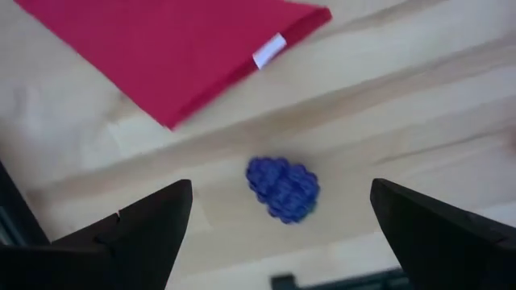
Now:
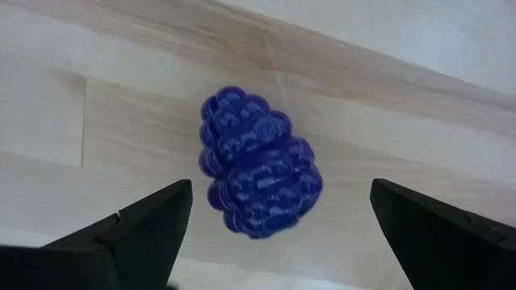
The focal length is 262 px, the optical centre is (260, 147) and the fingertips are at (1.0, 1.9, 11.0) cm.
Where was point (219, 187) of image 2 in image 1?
[268, 206]
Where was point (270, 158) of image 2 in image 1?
[281, 183]
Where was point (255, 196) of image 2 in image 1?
[283, 203]
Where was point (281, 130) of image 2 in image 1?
[282, 167]
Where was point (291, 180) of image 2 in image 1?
[296, 188]
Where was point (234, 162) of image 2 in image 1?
[267, 193]
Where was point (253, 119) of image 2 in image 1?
[267, 169]
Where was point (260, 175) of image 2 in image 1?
[280, 192]
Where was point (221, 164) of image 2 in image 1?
[262, 196]
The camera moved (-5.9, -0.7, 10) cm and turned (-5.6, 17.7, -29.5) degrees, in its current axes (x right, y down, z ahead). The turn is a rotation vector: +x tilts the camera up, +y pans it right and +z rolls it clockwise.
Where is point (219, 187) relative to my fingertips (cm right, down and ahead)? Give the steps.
Same point in image 1: (268, 206)
Lens distortion: small
Corrected for the turn = (268, 206) rotated by (5.6, -17.7, 29.5) degrees = (164, 158)
Disparity in x = 164 - 219 = -55 px
Pixels from centre = 164 - 260 = -96 px
Depth = (focal length × move right - pixels from centre × move ahead) / disparity = (262 × (-5.9) - (-96) × 10) / (-55) = (-1545.8 - (-960)) / (-55) = -585.8 / (-55) = 10.7 cm
Right of the camera = (x - centre x) × depth / focal length = (219 - 260) × 10.7 / 262 = -1.7 cm
Down from the camera = (y - centre y) × depth / focal length = (187 - 147) × 10.7 / 262 = 1.6 cm
From the fingertips = (right, down, depth) - fingertips = (-1.7, 1.6, 10.7) - (1.0, 1.9, 11.0) = (-2.7, -0.3, -0.3) cm
Would closing now pinch that exact spot? maybe
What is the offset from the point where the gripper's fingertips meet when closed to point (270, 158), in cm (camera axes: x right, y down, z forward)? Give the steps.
Same point in image 1: (281, 183)
Lens distortion: small
Corrected for the turn = (281, 183) rotated by (5.6, -17.7, 29.5) degrees = (188, 144)
Disparity in x = 188 - 270 = -82 px
Pixels from centre = 188 - 260 = -72 px
Depth = (focal length × move right - pixels from centre × move ahead) / disparity = (262 × (-5.9) - (-72) × 10) / (-82) = (-1545.8 - (-720)) / (-82) = -825.8 / (-82) = 10.1 cm
Right of the camera = (x - centre x) × depth / focal length = (270 - 260) × 10.1 / 262 = 0.4 cm
Down from the camera = (y - centre y) × depth / focal length = (158 - 147) × 10.1 / 262 = 0.4 cm
From the fingertips = (right, down, depth) - fingertips = (0.4, 0.4, 10.1) - (1.0, 1.9, 11.0) = (-0.6, -1.5, -0.9) cm
Would closing now pinch that exact spot? maybe
